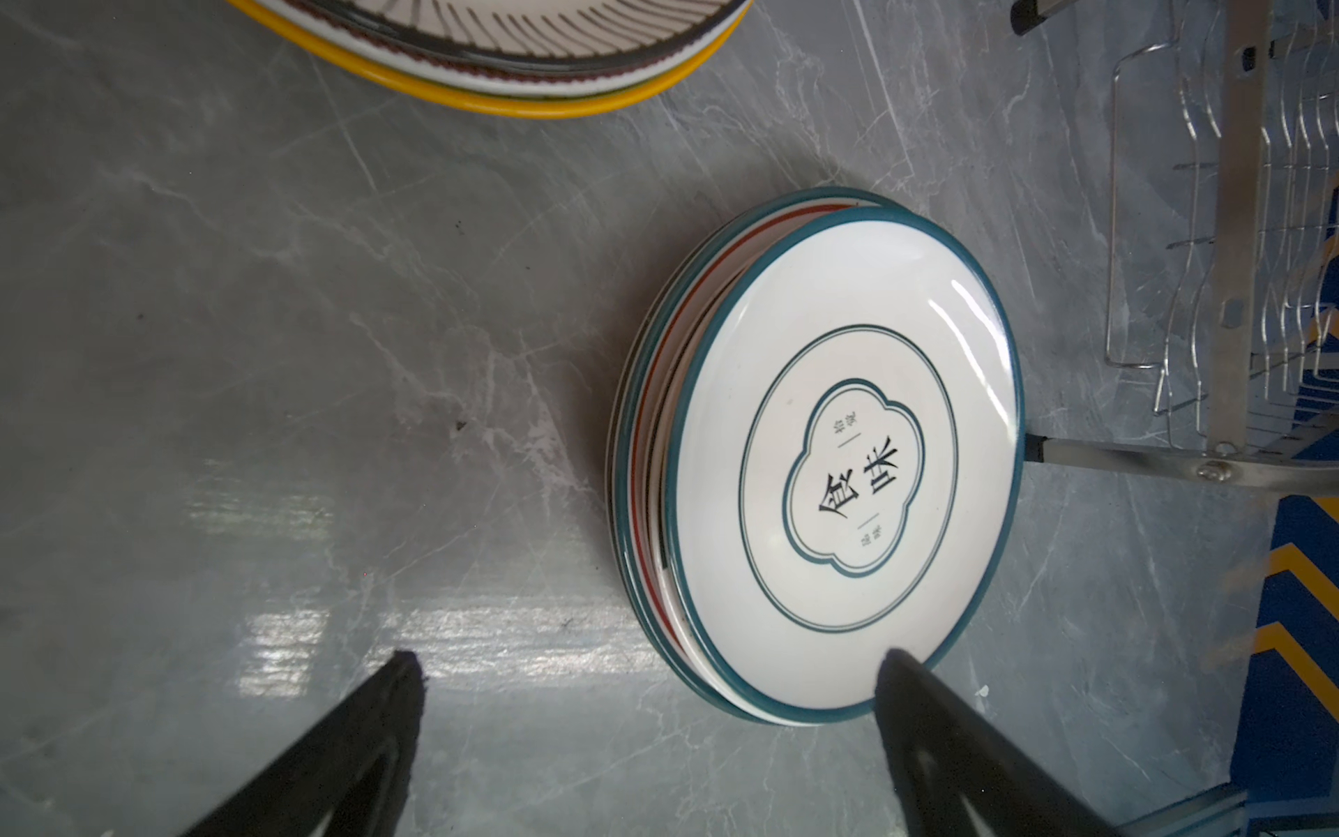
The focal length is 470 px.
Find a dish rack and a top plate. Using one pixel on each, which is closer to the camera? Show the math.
Dish rack: at (1211, 318), depth ~ 38.9 cm
Top plate: at (848, 440), depth ~ 18.8 cm
Compare the depths: 18.8 < 38.9
Closer to the camera: top plate
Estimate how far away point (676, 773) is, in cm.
20.2
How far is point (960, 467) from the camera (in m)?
0.216
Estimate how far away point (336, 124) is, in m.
0.136
